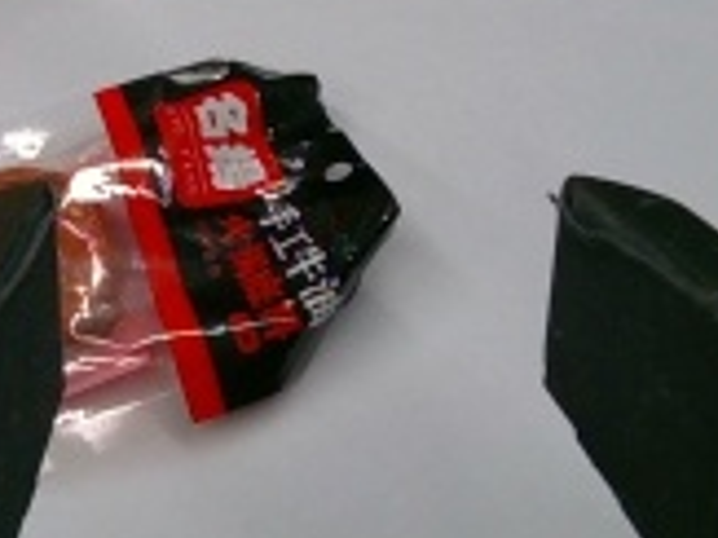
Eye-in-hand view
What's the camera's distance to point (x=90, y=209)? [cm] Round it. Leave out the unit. 25
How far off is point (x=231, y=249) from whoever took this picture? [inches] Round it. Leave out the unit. 10
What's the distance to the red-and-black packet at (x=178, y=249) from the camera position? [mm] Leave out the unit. 248
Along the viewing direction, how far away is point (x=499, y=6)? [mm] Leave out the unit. 350
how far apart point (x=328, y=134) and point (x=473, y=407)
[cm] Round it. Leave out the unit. 9
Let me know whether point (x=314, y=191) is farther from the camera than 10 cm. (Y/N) Y
